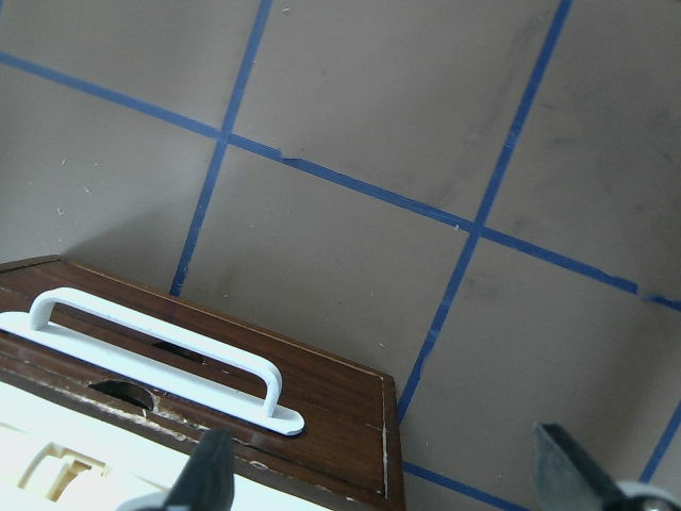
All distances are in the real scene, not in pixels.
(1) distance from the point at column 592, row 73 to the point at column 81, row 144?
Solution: 46.0 cm
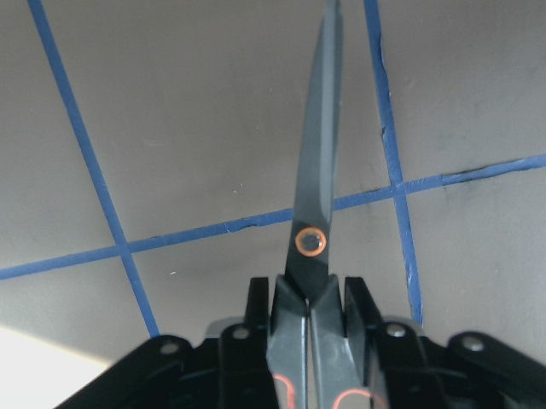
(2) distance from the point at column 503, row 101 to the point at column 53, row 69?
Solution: 34.4 cm
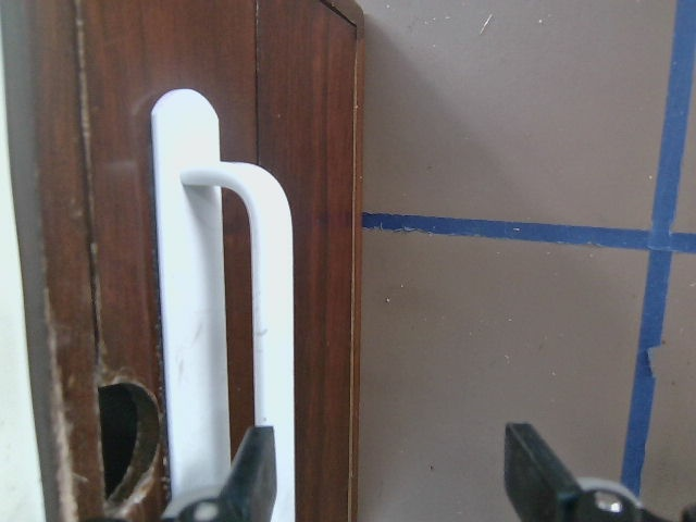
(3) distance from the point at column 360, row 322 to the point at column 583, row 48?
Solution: 19.3 cm
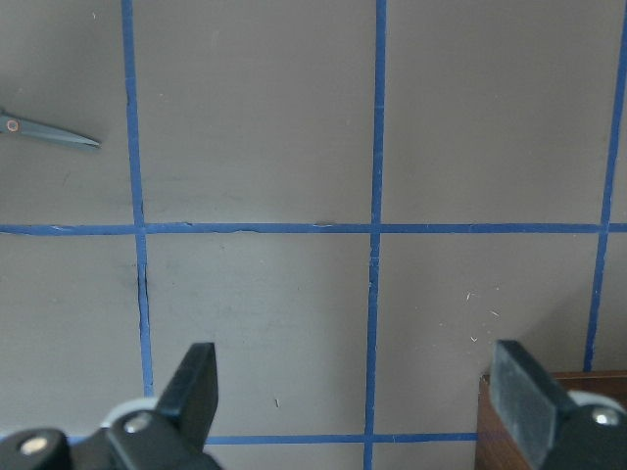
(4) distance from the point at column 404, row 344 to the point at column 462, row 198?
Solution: 16.6 cm
